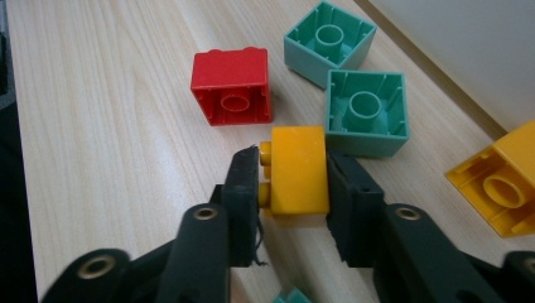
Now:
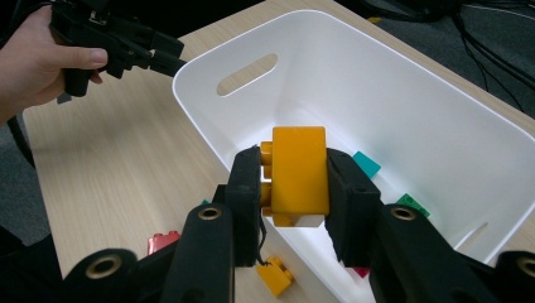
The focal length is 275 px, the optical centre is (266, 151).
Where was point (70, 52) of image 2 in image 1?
out of view
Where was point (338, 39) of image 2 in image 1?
out of view
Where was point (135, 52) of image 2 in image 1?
out of view
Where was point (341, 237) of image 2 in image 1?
on the gripper
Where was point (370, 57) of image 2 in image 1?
out of view
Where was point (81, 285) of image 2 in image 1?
on the gripper
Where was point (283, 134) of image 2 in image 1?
moved
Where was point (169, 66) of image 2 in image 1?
out of view
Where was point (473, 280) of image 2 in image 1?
on the gripper
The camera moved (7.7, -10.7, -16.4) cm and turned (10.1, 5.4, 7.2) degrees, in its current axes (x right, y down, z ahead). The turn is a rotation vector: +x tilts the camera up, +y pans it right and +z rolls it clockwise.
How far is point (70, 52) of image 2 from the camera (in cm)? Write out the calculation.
Same point in image 1: out of view, so can't triangulate
Estimated depth ~ 27.0 cm
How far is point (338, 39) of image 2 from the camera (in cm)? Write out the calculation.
Same point in image 1: out of view, so can't triangulate
Estimated depth ~ 28.6 cm
